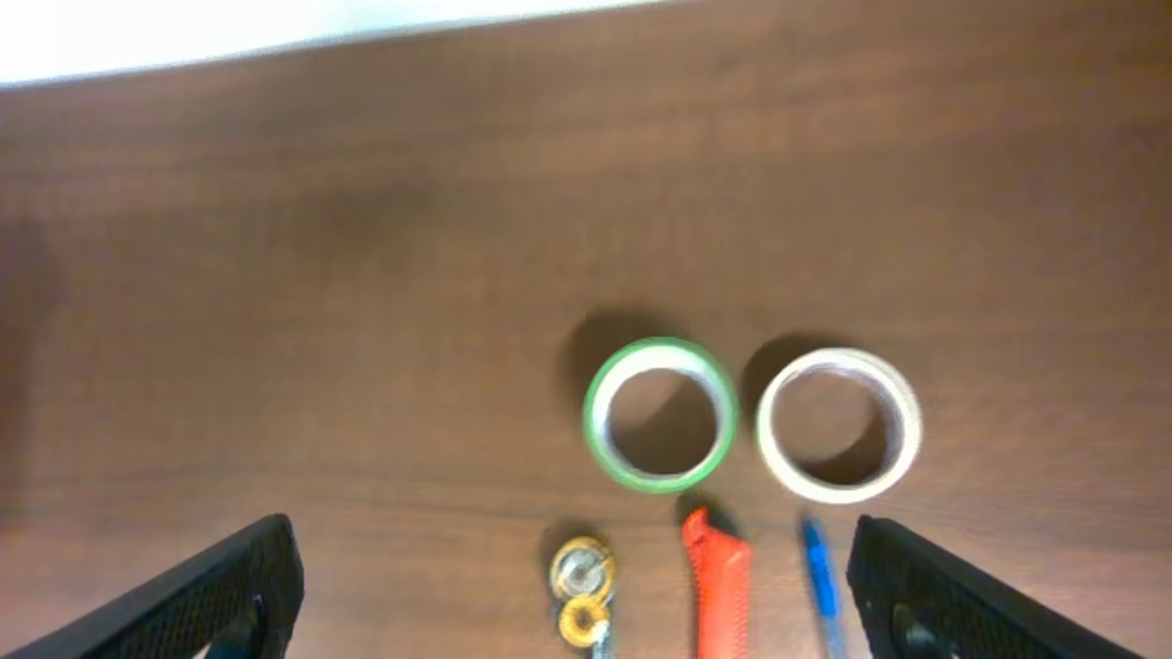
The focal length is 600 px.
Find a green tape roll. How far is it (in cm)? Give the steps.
Pixel: (665, 354)
Edge pixels: (606, 469), (714, 360)
Apparent size = √((714 − 606)² + (469 − 360)²) = 153 px
Real size ≈ 9.1 cm
Depth = focal length × real size / apparent size = 600 × 9.1 / 153 = 35.7 cm
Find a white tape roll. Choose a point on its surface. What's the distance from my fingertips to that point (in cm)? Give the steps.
Where the fingertips would meet: pixel (579, 545), depth ≈ 9.5 cm
White tape roll: pixel (856, 365), depth ≈ 36.7 cm
Ahead = object depth − fingertip depth = 36.7 − 9.5 = 27.2 cm
Right of the fingertips ≈ 17.1 cm
Down from the fingertips ≈ -1.1 cm
Straight-line distance = √(ahead² + right² + down²) = √(27.2² + 17.1² + (-1.1)²) = 32.1 cm
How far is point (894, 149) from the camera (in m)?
0.419
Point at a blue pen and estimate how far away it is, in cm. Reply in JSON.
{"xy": [819, 570], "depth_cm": 35.6}
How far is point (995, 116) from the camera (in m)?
0.412
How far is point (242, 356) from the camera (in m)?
0.471
